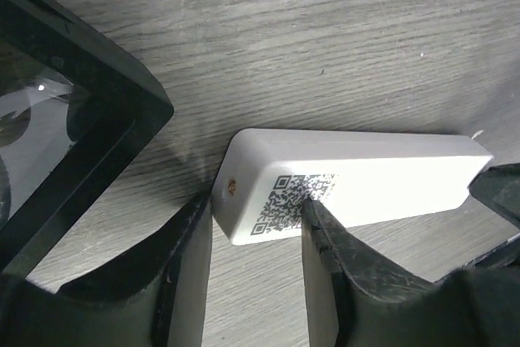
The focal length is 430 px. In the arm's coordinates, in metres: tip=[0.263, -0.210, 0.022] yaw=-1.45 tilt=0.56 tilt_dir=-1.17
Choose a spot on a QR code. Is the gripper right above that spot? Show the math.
QR code: pixel (293, 200)
Where the gripper would land: (252, 204)
Gap right in the picture ≈ 0.009 m
Gap up in the picture ≈ 0.008 m
Picture right, in the arm's axes = (cos(yaw), sin(yaw)) = (cos(-1.45), sin(-1.45)) = (0.121, -0.993)
Picture up, in the arm's axes = (-sin(yaw), cos(yaw)) = (0.993, 0.121)
Move = gap right · picture right + gap up · picture up = 0.009 · (0.121, -0.993) + 0.008 · (0.993, 0.121) = (0.009, -0.008) m
Target = tip + move = (0.263, -0.210) + (0.009, -0.008) = (0.272, -0.218) m
Distance to move = √(0.009² + (-0.008)²) = 0.012 m
Lined up (within 0.02 m)? 0.012 < 0.02, so yes
